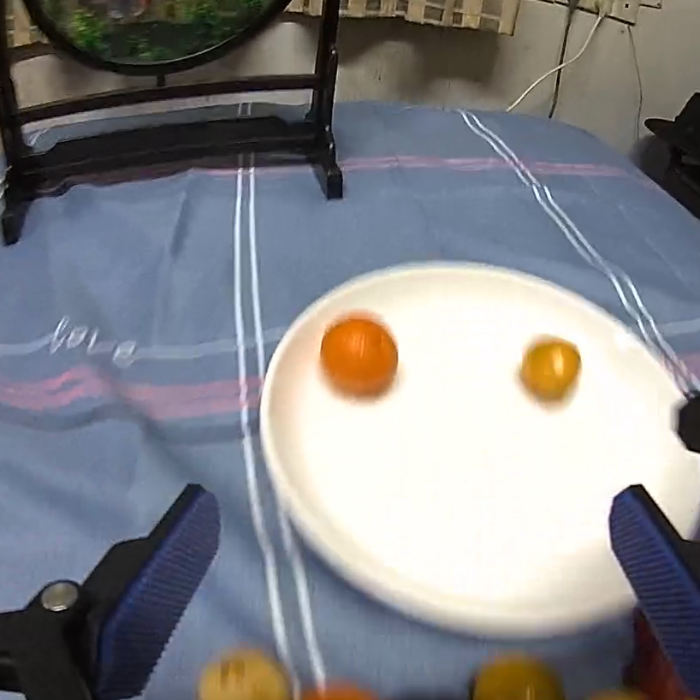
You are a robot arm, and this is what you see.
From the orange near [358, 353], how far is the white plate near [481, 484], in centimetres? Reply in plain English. It comes to 9.8 centimetres.
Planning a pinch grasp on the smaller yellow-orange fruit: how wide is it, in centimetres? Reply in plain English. Something like 3.6 centimetres.
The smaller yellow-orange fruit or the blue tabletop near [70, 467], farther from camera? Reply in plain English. My answer is the smaller yellow-orange fruit.
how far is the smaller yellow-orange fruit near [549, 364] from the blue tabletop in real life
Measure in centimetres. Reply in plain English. Looks like 28.0 centimetres.
